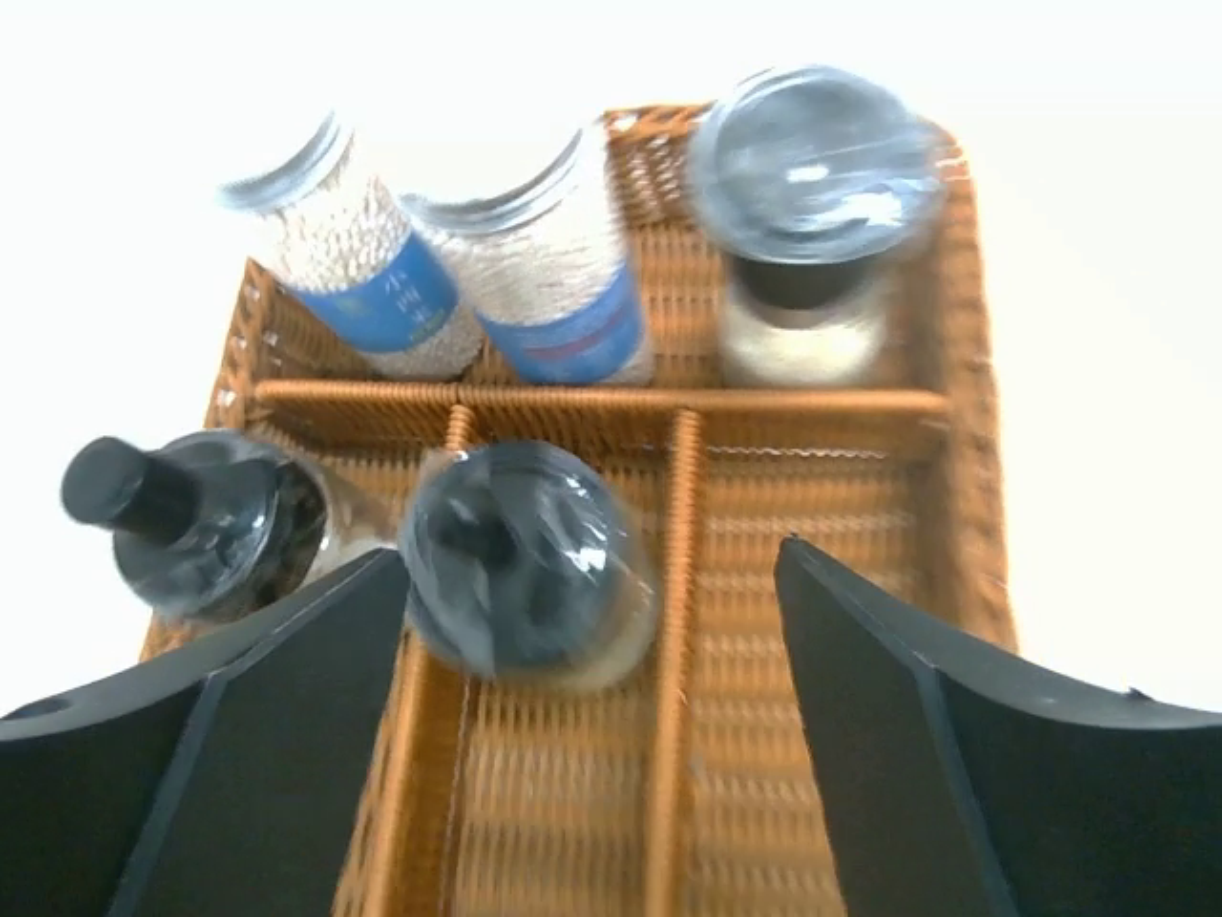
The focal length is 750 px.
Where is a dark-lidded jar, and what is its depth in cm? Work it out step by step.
Position in the image: (812, 170)
Endpoints: (715, 242), (938, 207)
Size in pixels = sqrt((938 - 715)**2 + (242 - 207)**2) = 226 px
Real size ~ 5.7 cm
Depth = focal length * real size / size in pixels = 750 * 5.7 / 226 = 18.9 cm
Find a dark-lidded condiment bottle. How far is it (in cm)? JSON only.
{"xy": [222, 520], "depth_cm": 20.7}
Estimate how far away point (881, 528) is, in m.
0.288
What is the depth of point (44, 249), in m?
0.421
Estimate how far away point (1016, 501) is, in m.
0.292
